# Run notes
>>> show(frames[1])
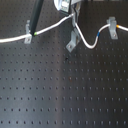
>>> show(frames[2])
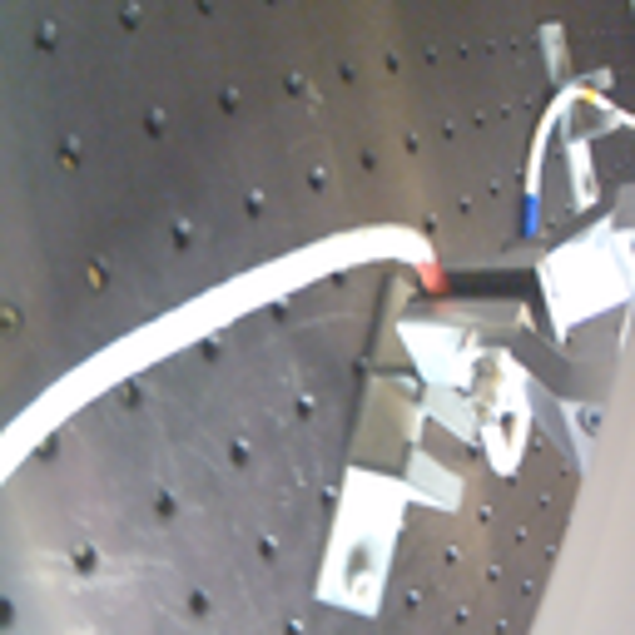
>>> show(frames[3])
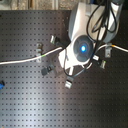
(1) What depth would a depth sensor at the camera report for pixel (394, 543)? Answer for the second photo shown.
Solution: Around 185mm
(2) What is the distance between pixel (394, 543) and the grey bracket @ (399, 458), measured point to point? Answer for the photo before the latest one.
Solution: Around 43mm
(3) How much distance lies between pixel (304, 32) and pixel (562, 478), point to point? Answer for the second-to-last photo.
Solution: Around 219mm
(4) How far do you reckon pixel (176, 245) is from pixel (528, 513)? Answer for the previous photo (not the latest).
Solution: Around 197mm
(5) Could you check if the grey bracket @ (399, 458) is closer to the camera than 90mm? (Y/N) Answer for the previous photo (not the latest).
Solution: N
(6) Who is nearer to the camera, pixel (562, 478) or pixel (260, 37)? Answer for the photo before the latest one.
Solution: Pixel (260, 37)
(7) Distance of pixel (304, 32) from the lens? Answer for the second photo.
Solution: Around 168mm
